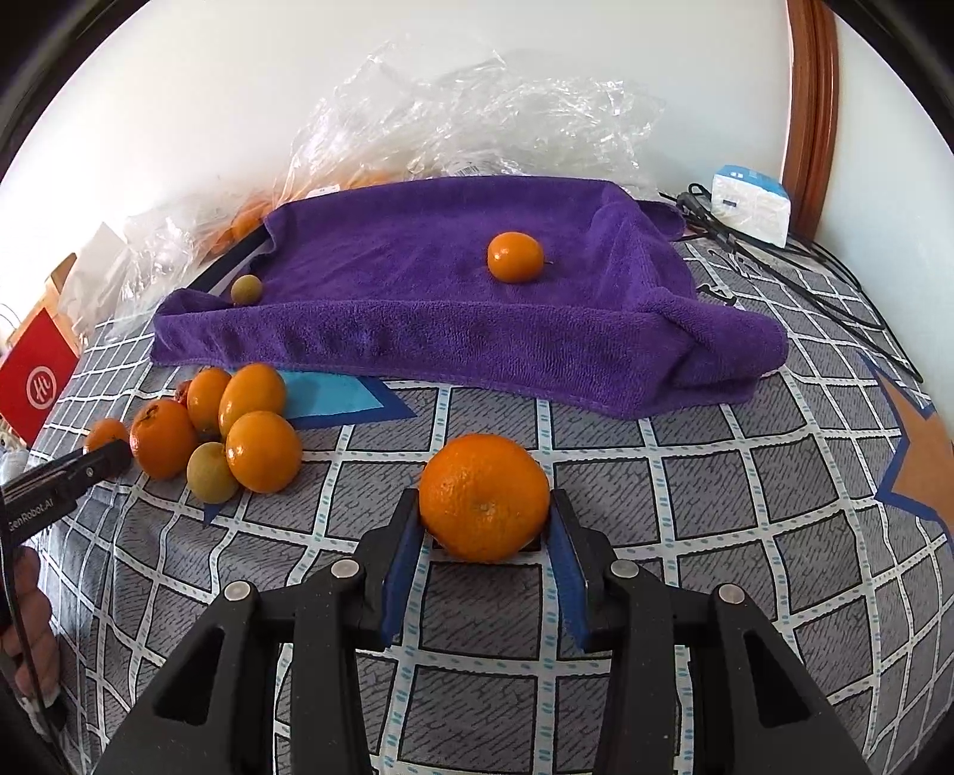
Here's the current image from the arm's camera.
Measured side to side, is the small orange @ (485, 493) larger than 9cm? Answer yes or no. No
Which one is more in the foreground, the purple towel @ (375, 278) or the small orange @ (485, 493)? The small orange
